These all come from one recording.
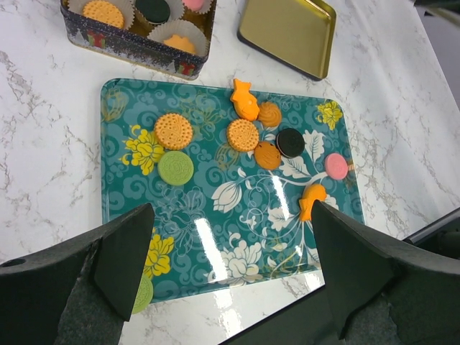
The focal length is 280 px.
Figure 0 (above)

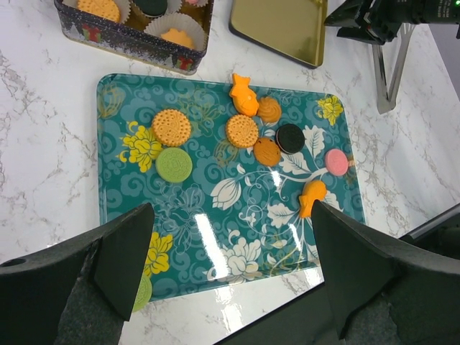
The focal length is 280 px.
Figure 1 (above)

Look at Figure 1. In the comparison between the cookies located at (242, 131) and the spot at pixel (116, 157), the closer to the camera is the spot at pixel (116, 157).
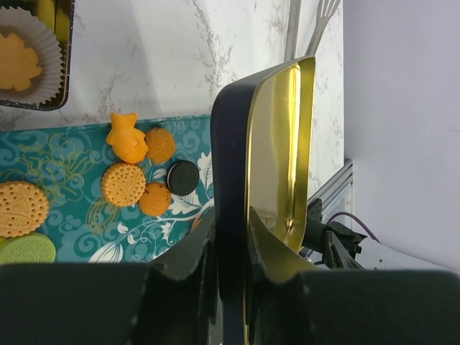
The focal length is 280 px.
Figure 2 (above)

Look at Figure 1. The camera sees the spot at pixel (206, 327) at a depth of 13.1 inches.
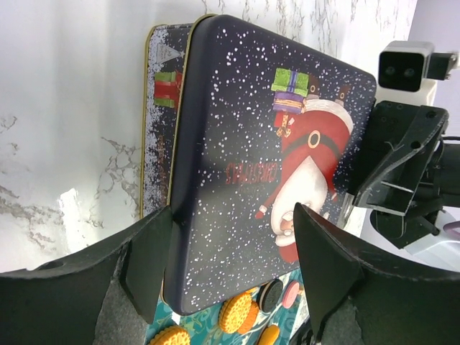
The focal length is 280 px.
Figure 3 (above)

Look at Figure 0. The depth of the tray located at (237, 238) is 14.6 inches.
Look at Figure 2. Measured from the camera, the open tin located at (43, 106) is 8.2 inches away.
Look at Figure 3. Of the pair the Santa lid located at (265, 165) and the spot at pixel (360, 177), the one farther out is the spot at pixel (360, 177).
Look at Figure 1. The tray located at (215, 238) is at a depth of 14.0 inches.
